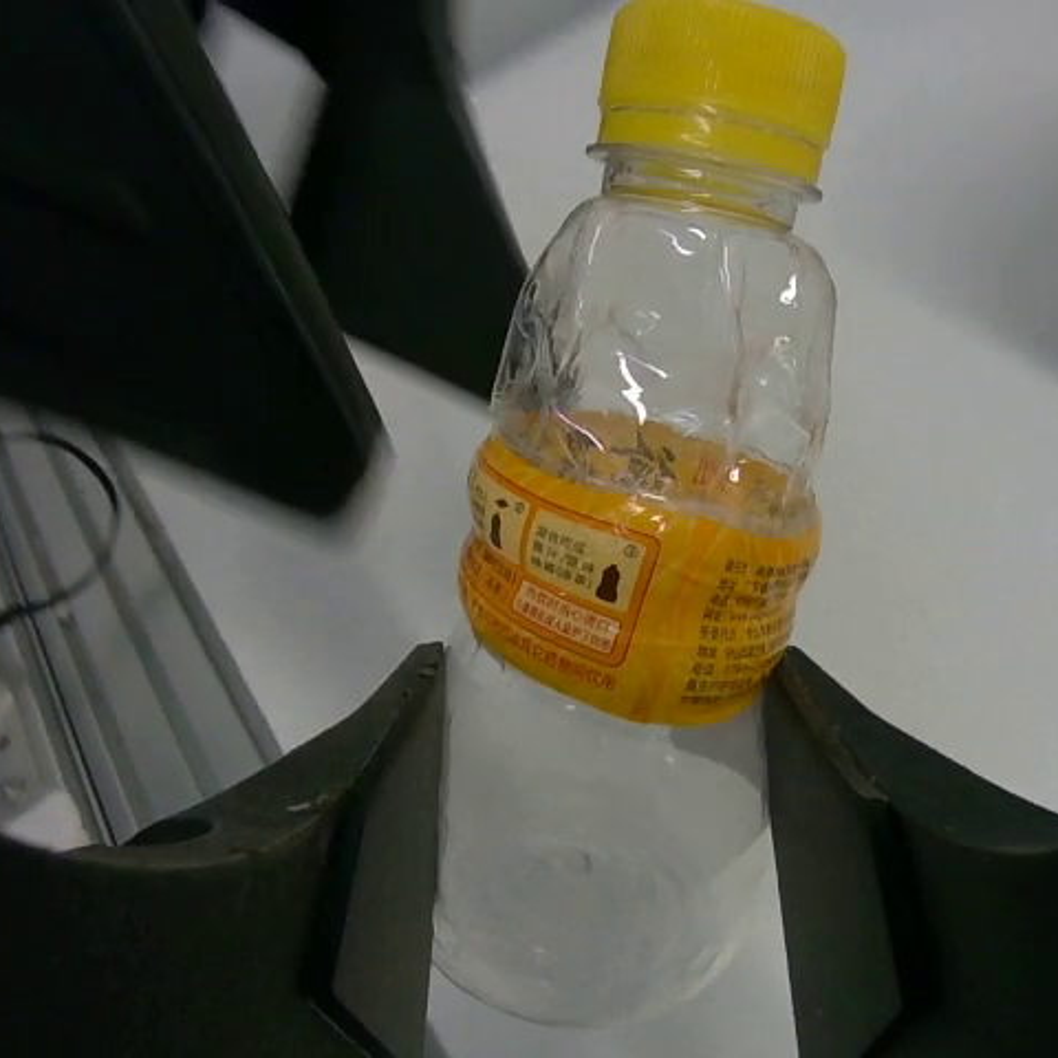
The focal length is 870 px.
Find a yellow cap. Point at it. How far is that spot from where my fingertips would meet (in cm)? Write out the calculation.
Where the fingertips would meet: at (609, 671), depth ~ 14.9 cm
Yellow cap: at (726, 78), depth ~ 11.5 cm
Ahead = object depth - fingertip depth = 11.5 - 14.9 = -3.4 cm
Right of the fingertips ~ 1.6 cm
Down from the fingertips ~ -8.4 cm
Distance = sqrt(ahead**2 + right**2 + down**2) = sqrt((-3.4)**2 + 1.6**2 + (-8.4)**2) = 9.2 cm
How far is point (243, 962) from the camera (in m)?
0.064
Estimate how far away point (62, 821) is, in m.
0.361
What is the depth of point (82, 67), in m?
0.092
